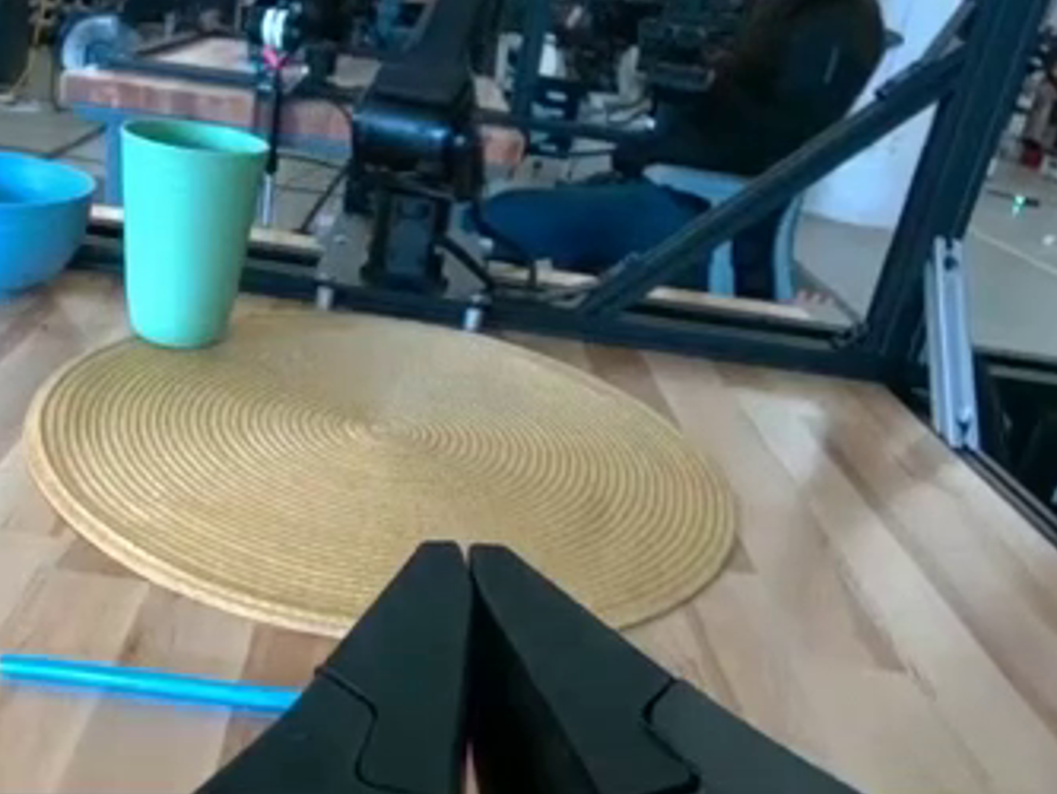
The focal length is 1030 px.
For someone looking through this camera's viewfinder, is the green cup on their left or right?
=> left
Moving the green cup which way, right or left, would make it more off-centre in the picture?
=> left
